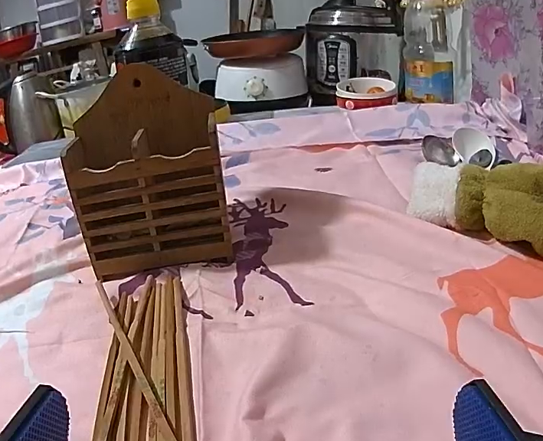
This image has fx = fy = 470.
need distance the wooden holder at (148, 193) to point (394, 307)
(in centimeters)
24.0 cm
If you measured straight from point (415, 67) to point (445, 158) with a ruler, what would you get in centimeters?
33.7 cm
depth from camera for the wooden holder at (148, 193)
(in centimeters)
42.5 cm
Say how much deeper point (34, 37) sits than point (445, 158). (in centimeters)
143.6 cm
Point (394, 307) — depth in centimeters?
36.4 cm
